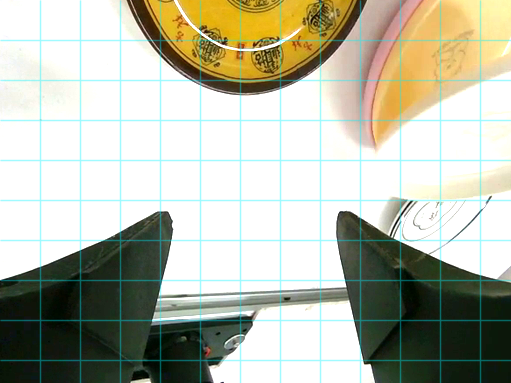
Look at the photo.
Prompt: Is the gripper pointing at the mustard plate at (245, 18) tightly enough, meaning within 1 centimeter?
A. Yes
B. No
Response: B. No

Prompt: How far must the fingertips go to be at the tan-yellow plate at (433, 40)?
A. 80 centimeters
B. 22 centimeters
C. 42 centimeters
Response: B. 22 centimeters

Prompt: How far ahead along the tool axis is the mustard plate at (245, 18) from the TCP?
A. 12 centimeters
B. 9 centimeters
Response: A. 12 centimeters

